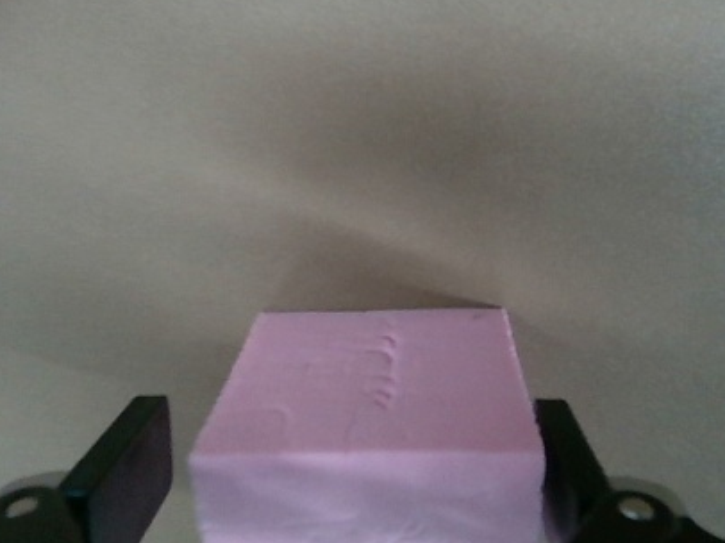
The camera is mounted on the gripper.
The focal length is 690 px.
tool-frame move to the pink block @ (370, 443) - right by 0.6 cm, up by 1.9 cm, back by 3.8 cm
